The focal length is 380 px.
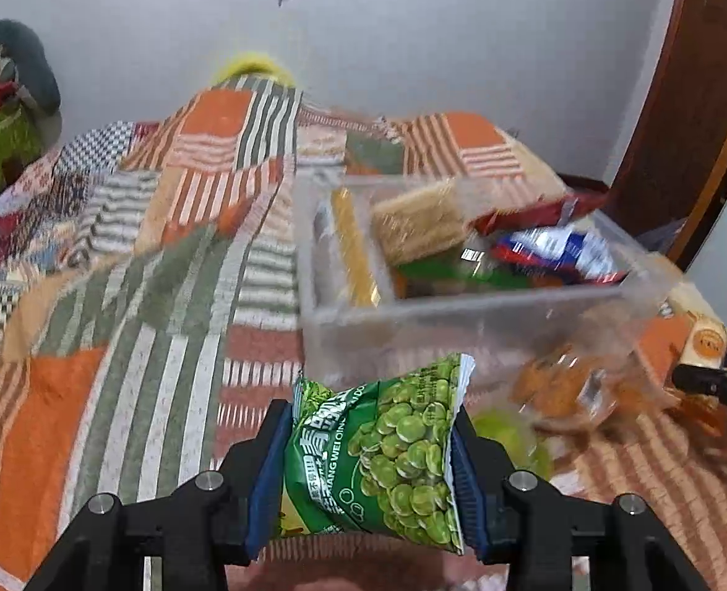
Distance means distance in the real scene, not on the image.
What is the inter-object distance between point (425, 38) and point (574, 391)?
163.0 centimetres

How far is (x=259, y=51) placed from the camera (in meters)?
1.23

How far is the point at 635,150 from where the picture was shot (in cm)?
173.1

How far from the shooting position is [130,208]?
45.2 cm

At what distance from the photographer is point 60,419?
0.20 meters

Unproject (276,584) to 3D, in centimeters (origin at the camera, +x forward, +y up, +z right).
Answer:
(13.0, -12.8, -4.0)

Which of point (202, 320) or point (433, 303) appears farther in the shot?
point (202, 320)

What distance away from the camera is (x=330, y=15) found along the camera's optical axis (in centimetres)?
118.9

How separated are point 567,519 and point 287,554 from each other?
0.14 meters

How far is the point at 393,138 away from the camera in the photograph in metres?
0.67

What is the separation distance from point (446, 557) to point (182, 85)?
164.9 centimetres

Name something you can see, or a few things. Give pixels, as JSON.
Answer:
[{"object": "clear plastic bin", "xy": [467, 317]}]

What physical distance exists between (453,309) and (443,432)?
3.20 inches

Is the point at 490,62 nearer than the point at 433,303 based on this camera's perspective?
No

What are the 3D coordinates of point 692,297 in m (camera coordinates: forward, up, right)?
(0.333, 0.003, 0.397)

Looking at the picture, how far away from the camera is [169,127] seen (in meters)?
0.59

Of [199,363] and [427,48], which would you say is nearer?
[199,363]

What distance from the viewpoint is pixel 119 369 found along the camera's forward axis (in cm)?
19.6
